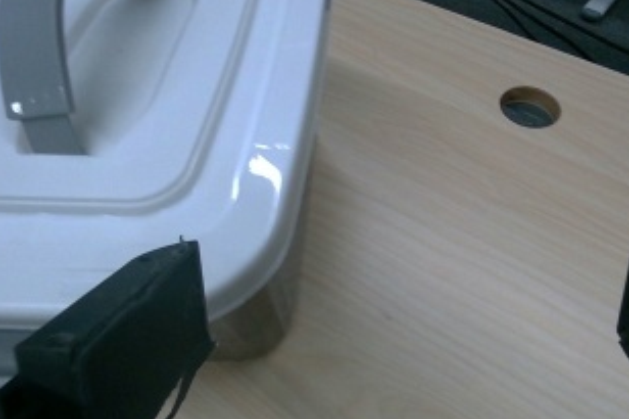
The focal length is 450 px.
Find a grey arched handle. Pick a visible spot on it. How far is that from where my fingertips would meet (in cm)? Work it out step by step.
Where the fingertips would meet: at (408, 252), depth ≈ 11.2 cm
Grey arched handle: at (31, 58), depth ≈ 14.7 cm
Forward = object depth - fingertip depth = 14.7 - 11.2 = 3.5 cm
Right of the fingertips ≈ -12.3 cm
Down from the fingertips ≈ -6.3 cm
Straight-line distance = sqrt(forward^2 + right^2 + down^2) = sqrt(3.5^2 + (-12.3)^2 + (-6.3)^2) = 14.3 cm
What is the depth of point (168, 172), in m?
0.15
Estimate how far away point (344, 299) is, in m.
0.27
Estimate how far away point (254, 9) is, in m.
0.20
